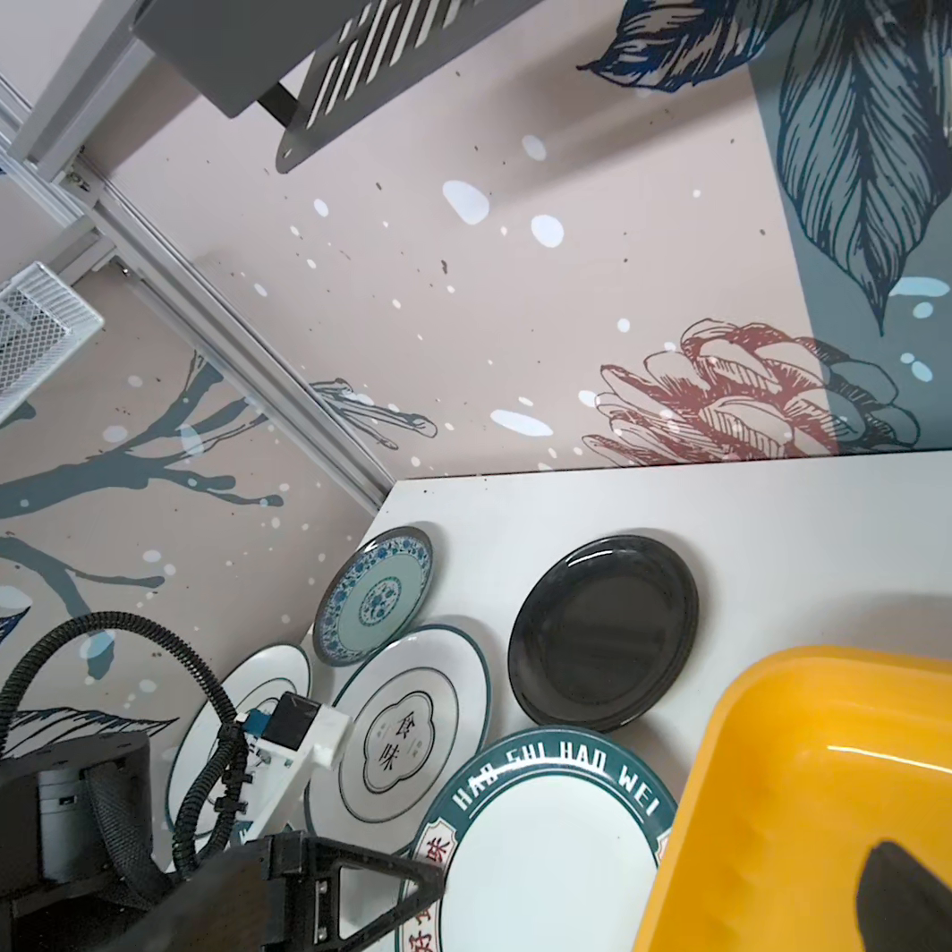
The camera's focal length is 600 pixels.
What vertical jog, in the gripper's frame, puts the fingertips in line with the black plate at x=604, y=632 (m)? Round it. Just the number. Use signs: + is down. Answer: 0.17
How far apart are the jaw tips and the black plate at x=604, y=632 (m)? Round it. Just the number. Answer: 0.35
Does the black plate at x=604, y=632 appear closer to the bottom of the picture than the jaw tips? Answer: no
